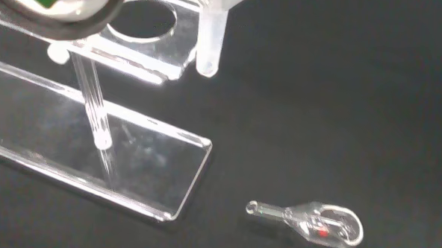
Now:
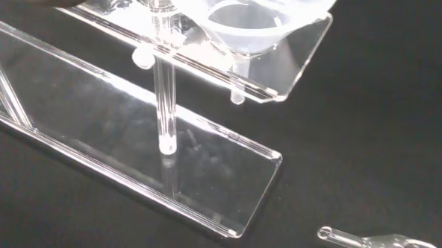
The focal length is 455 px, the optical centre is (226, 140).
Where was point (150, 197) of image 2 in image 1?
[87, 190]
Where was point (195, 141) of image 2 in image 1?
[129, 135]
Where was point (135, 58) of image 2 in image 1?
[50, 53]
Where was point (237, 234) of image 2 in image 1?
[172, 217]
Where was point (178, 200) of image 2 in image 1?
[115, 191]
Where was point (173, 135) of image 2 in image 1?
[106, 130]
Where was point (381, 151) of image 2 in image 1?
[304, 132]
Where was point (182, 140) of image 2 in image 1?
[117, 135]
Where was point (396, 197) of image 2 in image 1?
[318, 171]
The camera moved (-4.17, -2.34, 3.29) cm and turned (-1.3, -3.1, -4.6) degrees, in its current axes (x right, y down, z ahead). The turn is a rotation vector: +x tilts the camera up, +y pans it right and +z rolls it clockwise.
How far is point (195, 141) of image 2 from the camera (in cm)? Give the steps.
Match in image 1: (129, 135)
Lens distortion: small
Corrected for the turn = (129, 135) rotated by (1.3, 3.1, 4.6) degrees = (156, 118)
Parallax in x = 156 - 195 = -39 px
Pixels from centre = 156 - 226 = -70 px
Depth = (focal length * move right - pixels from centre * move ahead) / parallax = (455 * (-4.17) - (-70) * 3.29) / (-39) = (-1897.35 - (-230.3)) / (-39) = -1667.05 / (-39) = 42.7 cm
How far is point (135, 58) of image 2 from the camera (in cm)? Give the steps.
Match in image 1: (50, 53)
Lens distortion: small
Corrected for the turn = (50, 53) rotated by (1.3, 3.1, 4.6) degrees = (85, 31)
Parallax in x = 85 - 135 = -50 px
Pixels from centre = 85 - 226 = -141 px
Depth = (focal length * move right - pixels from centre * move ahead) / parallax = (455 * (-4.17) - (-141) * 3.29) / (-50) = (-1897.35 - (-463.89)) / (-50) = -1433.46 / (-50) = 28.7 cm
